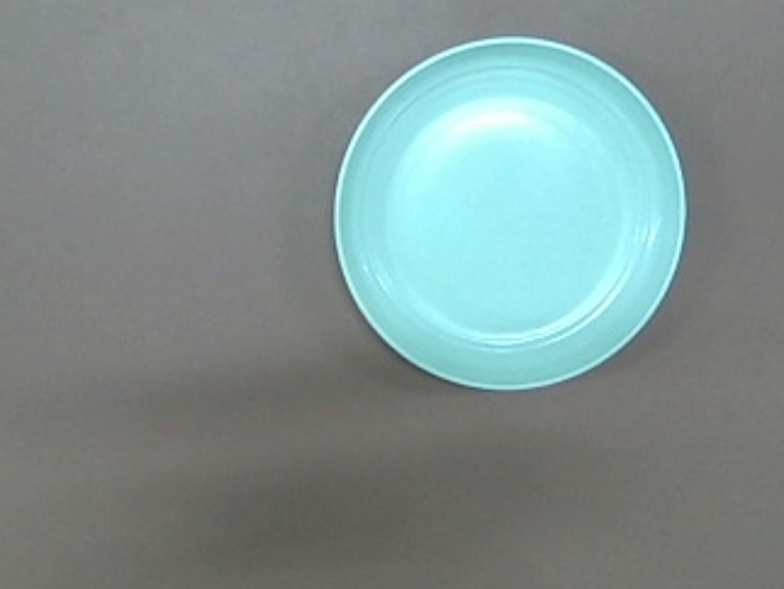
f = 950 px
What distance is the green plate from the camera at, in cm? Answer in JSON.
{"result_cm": 54.5}

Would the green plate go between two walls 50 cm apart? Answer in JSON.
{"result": true}

